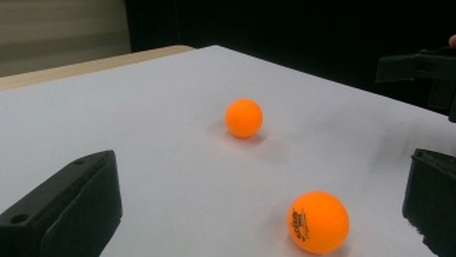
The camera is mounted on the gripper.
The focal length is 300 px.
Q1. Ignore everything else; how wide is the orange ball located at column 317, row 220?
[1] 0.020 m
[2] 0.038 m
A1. 2

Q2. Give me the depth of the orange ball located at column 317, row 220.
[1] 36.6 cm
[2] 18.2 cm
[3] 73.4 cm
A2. 2

